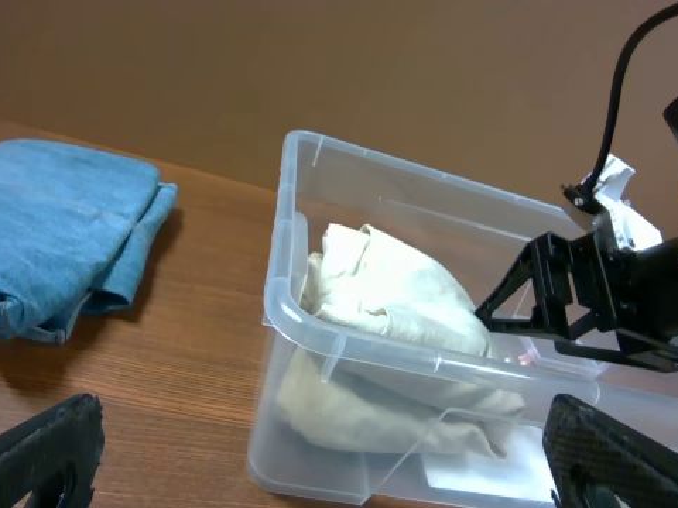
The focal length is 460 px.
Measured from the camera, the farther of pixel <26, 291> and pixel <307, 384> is pixel <26, 291>.
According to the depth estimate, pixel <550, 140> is 23.7 inches from the camera.
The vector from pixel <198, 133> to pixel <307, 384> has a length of 17.3 inches.
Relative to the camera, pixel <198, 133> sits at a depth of 22.1 inches.
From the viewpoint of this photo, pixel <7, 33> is 19.1 inches away.
